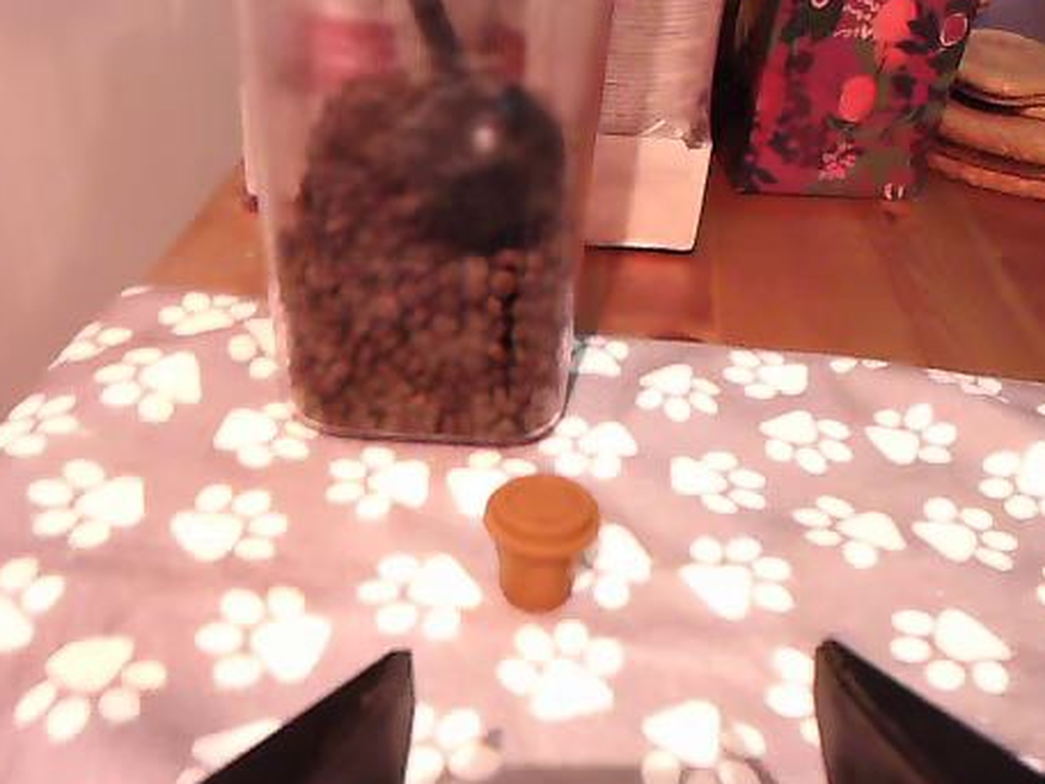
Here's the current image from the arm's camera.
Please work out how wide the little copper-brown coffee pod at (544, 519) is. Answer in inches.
1.1 inches
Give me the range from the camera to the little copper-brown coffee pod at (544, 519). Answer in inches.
10.6 inches
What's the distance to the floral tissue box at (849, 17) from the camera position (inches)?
18.7 inches
